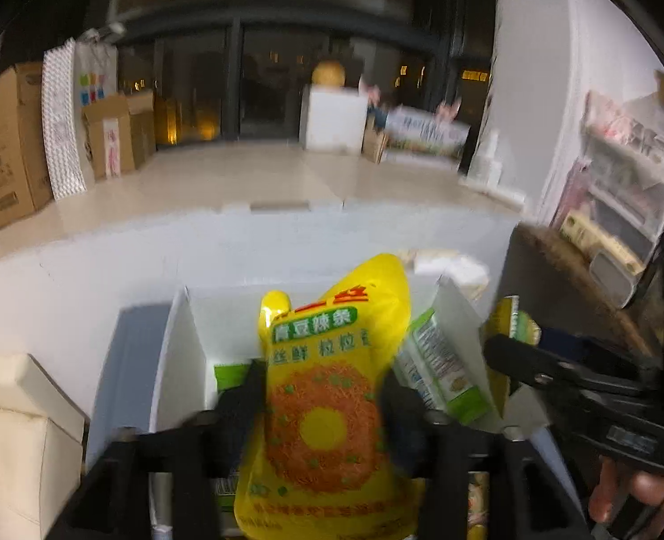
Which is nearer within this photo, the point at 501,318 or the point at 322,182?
the point at 501,318

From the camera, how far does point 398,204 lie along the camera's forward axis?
0.445 metres

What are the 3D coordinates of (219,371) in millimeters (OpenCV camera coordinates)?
(-121, 107, 263)

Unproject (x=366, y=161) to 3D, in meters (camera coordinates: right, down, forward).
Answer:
(0.091, -0.286, 0.681)

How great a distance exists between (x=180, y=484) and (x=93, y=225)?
17.21 inches

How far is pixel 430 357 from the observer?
0.947 ft

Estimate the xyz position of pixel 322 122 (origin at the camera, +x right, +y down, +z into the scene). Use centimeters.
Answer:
(-2.1, -39.9, 66.4)

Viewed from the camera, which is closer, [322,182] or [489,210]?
[322,182]

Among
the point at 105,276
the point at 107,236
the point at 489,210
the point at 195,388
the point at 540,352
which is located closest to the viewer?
the point at 540,352

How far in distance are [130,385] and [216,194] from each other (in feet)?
1.005

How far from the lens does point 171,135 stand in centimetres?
69.4

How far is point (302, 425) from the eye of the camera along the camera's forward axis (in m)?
0.079

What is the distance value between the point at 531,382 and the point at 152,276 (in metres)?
0.460

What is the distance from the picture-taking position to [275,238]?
404mm

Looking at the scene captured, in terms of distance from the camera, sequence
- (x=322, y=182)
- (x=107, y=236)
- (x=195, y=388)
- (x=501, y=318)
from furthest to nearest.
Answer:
1. (x=322, y=182)
2. (x=107, y=236)
3. (x=195, y=388)
4. (x=501, y=318)

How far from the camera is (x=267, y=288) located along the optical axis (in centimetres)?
25.4

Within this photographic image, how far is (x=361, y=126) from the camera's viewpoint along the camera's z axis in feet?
2.282

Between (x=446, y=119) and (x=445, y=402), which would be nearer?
(x=445, y=402)

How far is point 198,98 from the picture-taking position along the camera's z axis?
0.660 m

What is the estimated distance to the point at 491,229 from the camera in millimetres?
549

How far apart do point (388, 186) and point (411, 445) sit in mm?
509

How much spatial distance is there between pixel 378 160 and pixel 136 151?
0.629m

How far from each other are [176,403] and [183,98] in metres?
0.868
